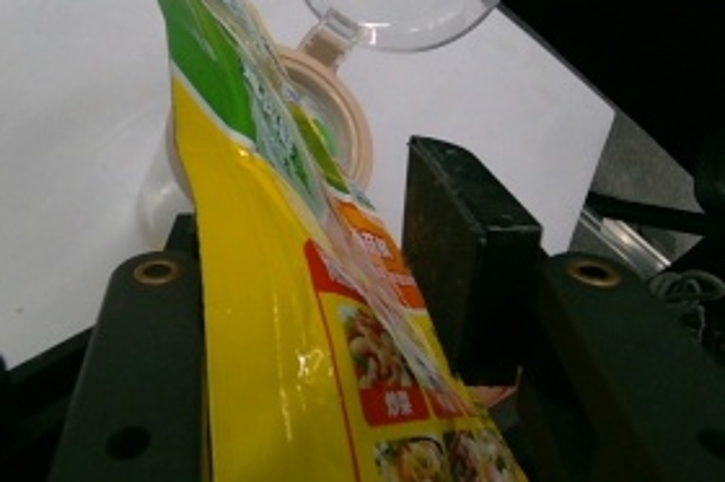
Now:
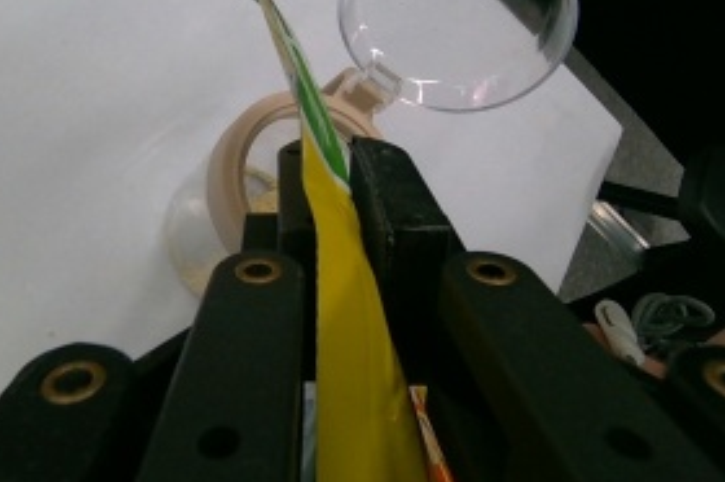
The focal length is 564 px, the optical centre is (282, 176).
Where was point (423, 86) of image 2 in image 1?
[376, 29]
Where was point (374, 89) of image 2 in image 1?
[333, 39]
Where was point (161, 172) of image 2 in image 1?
[135, 153]
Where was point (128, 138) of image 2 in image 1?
[101, 121]
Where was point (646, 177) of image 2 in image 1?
[662, 195]
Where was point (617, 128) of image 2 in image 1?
[608, 112]
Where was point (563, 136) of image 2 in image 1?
[552, 119]
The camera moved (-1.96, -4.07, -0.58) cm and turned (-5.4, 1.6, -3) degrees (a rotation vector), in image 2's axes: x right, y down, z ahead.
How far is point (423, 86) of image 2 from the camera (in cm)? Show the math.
Match in image 1: (376, 29)
Lens distortion: small
Corrected for the turn = (376, 29) rotated by (5.4, -1.6, 3) degrees = (372, -24)
Shift in y = -24 - 86 = -110 px
Pixels from centre = -24 - 176 = -200 px
Depth = (focal length * move down - pixels from centre * move ahead) / shift = (564 * (-4.07) - (-200) * (-0.58)) / (-110) = (-2295.48 - 116) / (-110) = -2411.48 / (-110) = 21.9 cm
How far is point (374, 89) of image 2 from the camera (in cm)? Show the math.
Match in image 1: (333, 39)
Lens distortion: small
Corrected for the turn = (333, 39) rotated by (5.4, -1.6, 3) degrees = (327, -16)
Shift in y = -16 - 89 = -105 px
Pixels from centre = -16 - 176 = -192 px
Depth = (focal length * move down - pixels from centre * move ahead) / shift = (564 * (-4.07) - (-192) * (-0.58)) / (-105) = (-2295.48 - 111.36) / (-105) = -2406.84 / (-105) = 22.9 cm
